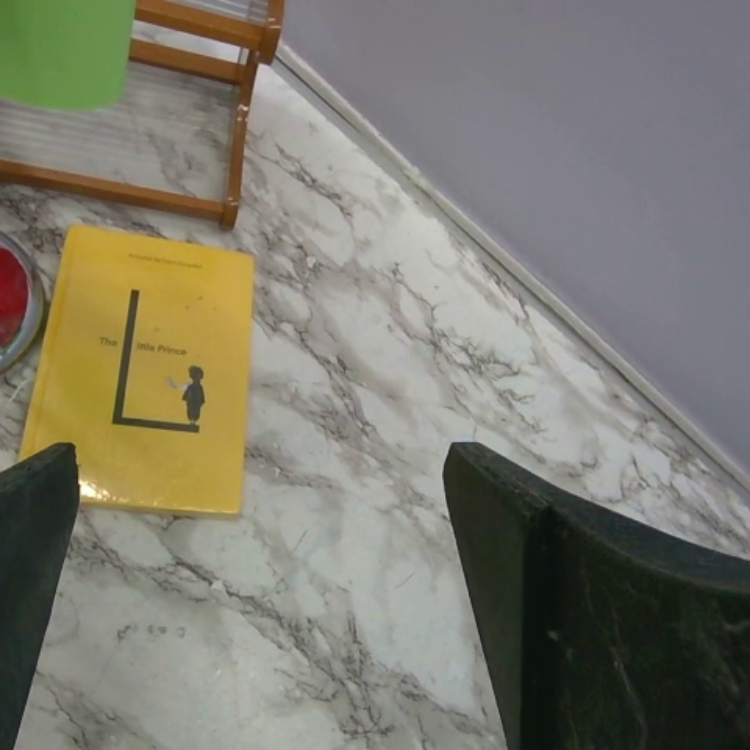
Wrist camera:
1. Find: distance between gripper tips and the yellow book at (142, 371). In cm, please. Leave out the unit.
31.1
